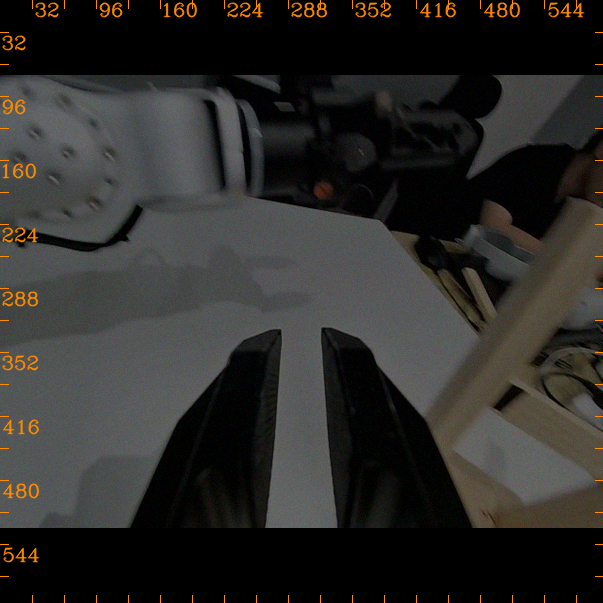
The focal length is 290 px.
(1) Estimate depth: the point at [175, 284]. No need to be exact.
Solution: Around 33 centimetres.
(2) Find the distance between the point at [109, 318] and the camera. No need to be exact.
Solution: Around 27 centimetres.
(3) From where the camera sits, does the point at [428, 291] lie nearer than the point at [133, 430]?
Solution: No.
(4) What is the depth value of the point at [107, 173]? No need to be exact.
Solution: Around 15 centimetres.
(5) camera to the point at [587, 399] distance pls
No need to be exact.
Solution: Around 43 centimetres.
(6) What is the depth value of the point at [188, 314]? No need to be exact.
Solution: Around 30 centimetres.
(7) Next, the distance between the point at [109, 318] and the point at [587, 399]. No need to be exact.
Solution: Around 65 centimetres.
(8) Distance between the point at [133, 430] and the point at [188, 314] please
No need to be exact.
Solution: Around 12 centimetres.
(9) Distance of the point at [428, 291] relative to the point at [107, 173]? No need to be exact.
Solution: Around 50 centimetres.
